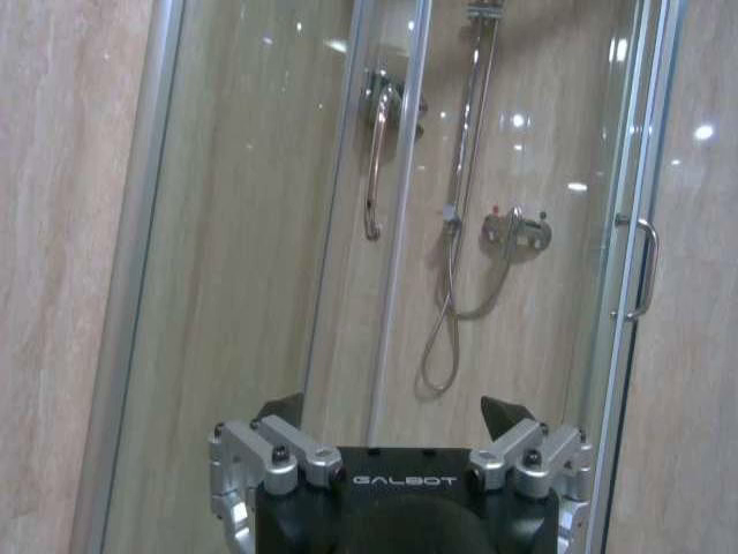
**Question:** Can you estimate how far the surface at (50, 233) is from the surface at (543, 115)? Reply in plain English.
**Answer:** They're about 127.9 centimetres apart.

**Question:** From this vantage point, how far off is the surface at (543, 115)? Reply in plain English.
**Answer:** About 123.2 centimetres.

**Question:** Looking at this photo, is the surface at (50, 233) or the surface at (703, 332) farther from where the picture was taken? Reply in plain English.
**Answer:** The surface at (703, 332), I'd say.

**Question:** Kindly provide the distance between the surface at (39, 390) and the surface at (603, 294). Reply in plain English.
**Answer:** Somewhere around 102.5 centimetres.

